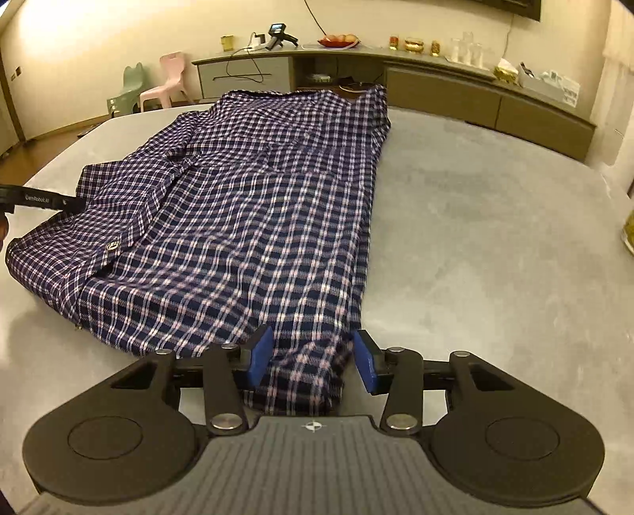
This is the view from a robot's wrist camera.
Taking pixel (476,334) as the reference, how far behind it is pixel (455,101) in depth in cm? -> about 98 centimeters
Which one's nearer, pixel (530,111) or pixel (217,109)? -> pixel (217,109)
How far is pixel (74,358) located from pixel (476,334) in cm? -> about 29 centimeters
For this image, is the camera closer to pixel (471,63) or not, when compared with pixel (303,479)? Yes or no? -> no
Tell me the distance from the viewpoint to pixel (74,358). (Unit: cm) -> about 16 centimeters
